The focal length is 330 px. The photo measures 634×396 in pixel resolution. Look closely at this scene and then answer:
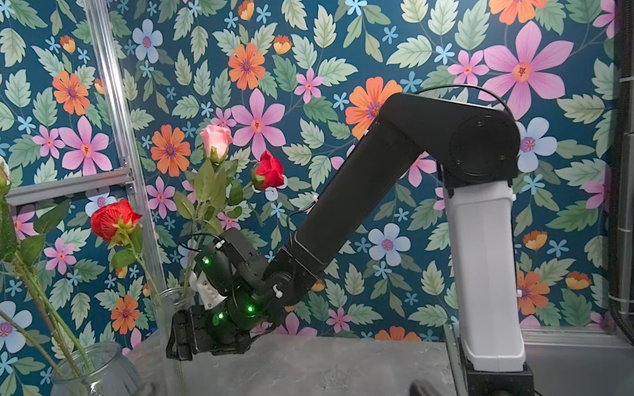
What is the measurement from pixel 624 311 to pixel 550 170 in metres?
0.258

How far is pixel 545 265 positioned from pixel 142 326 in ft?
3.064

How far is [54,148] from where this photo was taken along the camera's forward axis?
2.108 ft

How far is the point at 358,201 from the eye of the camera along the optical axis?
36.1 cm

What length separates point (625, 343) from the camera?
608 mm

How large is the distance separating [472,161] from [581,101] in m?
0.436

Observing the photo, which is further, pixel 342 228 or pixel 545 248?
pixel 545 248

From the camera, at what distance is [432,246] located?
0.700 m

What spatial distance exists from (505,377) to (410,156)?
226mm

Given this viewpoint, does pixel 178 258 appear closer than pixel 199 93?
No

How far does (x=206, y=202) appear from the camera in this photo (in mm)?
522

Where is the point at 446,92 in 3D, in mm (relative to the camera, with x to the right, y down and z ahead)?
(234, -181, 639)

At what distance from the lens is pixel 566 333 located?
0.646 m

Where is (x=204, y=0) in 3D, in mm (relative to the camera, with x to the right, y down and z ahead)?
(-247, -398, 708)

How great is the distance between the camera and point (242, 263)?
1.354 ft

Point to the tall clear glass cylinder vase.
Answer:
(186, 388)

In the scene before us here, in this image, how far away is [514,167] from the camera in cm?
30.6
